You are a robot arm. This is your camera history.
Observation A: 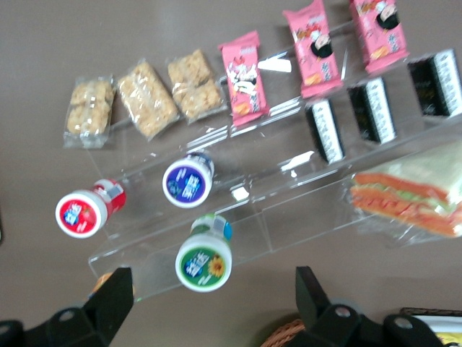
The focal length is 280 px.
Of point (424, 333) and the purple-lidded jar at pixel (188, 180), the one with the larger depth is the purple-lidded jar at pixel (188, 180).
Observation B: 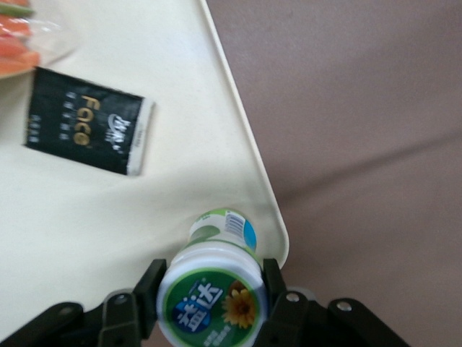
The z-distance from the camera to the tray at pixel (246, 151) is 20.5 centimeters.
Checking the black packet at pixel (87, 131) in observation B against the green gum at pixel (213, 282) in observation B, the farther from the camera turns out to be the black packet.
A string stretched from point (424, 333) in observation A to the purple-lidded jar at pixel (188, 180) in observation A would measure 25.7 centimeters.
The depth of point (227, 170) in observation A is 48.0 centimeters.
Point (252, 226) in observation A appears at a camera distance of 50.0 centimeters.
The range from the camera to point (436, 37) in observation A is 42.8 centimeters.
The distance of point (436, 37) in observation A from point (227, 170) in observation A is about 38.9 centimeters.
